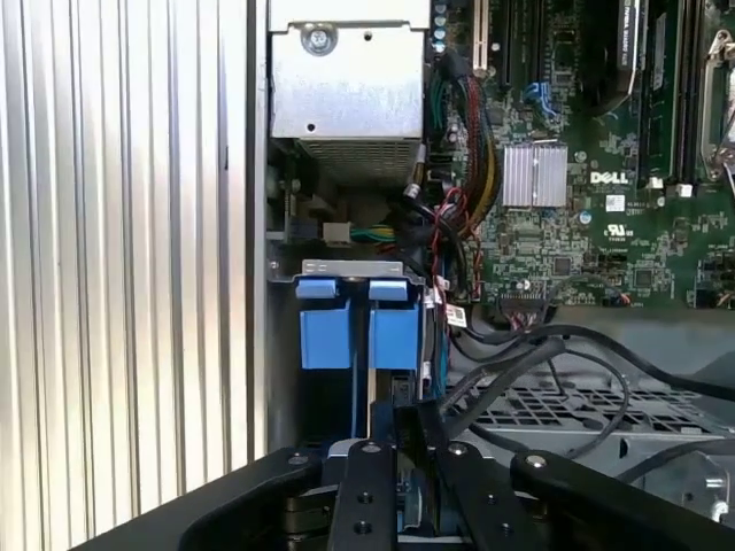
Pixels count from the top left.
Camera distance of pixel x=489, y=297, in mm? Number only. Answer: 330
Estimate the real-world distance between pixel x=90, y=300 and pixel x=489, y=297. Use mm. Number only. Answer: 317
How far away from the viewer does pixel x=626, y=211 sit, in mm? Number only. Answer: 323
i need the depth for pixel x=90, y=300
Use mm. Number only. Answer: 367
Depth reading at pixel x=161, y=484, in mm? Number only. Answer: 371
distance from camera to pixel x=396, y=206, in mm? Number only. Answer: 325
